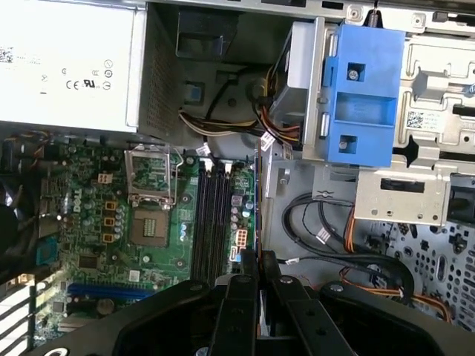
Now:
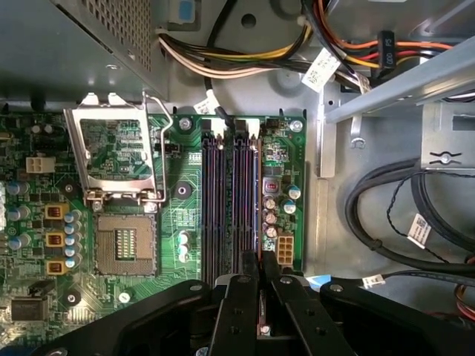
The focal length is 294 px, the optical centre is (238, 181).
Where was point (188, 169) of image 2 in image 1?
[190, 186]
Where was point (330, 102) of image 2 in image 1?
[275, 154]
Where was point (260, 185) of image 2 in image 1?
[230, 199]
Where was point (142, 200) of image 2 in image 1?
[161, 203]
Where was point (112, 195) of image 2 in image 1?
[144, 198]
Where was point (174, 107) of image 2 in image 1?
[184, 149]
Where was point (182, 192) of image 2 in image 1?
[185, 200]
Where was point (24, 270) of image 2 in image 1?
[88, 238]
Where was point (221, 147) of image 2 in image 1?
[209, 176]
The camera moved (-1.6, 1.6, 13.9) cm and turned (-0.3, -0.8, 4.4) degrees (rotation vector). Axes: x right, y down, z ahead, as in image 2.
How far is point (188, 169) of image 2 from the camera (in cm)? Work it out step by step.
Same point in image 1: (190, 186)
Lens distortion: small
With the camera's turn undone = (190, 186) rotated by (0.3, 0.8, -4.4) degrees = (195, 188)
Disparity in y = 188 - 169 = 19 px
Pixels from centre = 188 - 181 = 7 px
Depth = (focal length * move down - pixels from centre * move ahead) / disparity = (294 * 1.6 - 7 * 13.9) / 19 = (470.4 - 97.3) / 19 = 373.1 / 19 = 19.6 cm
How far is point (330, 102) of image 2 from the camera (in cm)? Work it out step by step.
Same point in image 1: (275, 154)
Lens distortion: small
With the camera's turn undone = (275, 154) rotated by (0.3, 0.8, -4.4) degrees = (277, 149)
Disparity in x = 277 - 330 = -53 px
Pixels from centre = 277 - 238 = 39 px
Depth = (focal length * move right - pixels from centre * move ahead) / disparity = (294 * (-1.6) - 39 * 13.9) / (-53) = (-470.4 - 542.1) / (-53) = -1012.5 / (-53) = 19.1 cm
